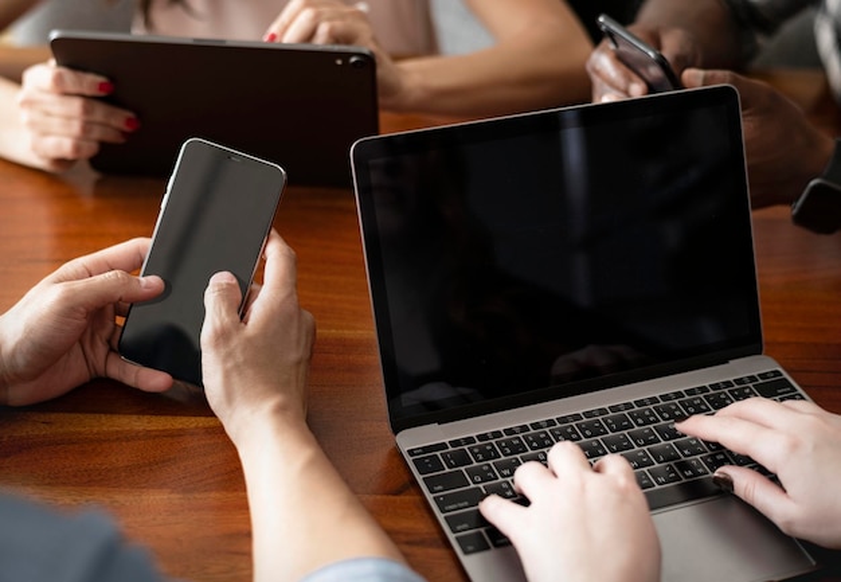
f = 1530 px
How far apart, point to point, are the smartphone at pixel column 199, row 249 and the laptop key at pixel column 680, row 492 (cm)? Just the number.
36.2
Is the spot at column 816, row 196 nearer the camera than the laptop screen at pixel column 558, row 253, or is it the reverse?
laptop screen at pixel column 558, row 253
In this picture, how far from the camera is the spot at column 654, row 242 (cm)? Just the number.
104.5
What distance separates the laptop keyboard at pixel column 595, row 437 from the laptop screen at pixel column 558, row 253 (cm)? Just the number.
12.6
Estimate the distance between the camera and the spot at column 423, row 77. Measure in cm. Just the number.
143.0
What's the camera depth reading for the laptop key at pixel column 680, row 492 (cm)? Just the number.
96.8
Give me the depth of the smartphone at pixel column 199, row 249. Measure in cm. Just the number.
104.7
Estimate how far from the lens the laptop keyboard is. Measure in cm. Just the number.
100.2
